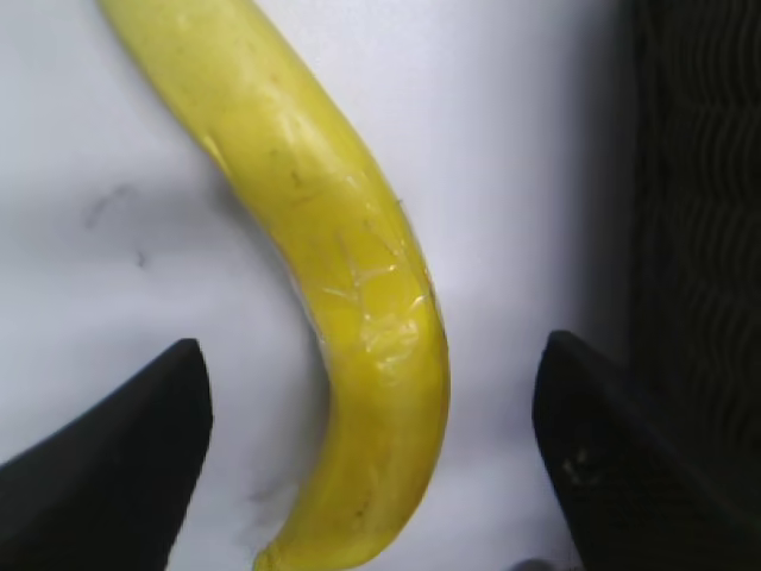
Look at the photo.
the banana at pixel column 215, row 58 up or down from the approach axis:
up
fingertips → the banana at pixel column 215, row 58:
0.073 meters
